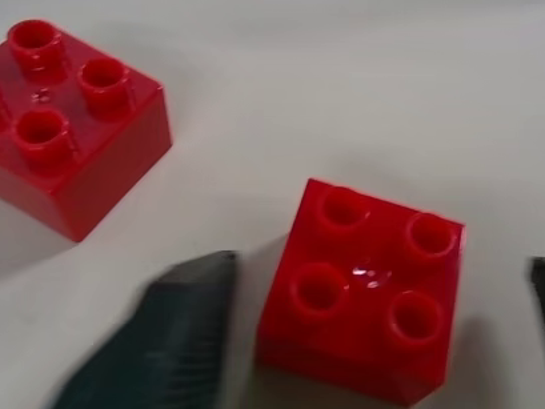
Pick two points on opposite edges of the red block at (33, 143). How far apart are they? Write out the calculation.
True size ≈ 3.7 cm
Opposite edges: (2, 199), (89, 46)
Apparent size = √((89 − 2)² + (199 − 46)²) = 176 px
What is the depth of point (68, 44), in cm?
11.0
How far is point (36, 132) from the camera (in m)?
0.099
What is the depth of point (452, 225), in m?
0.094
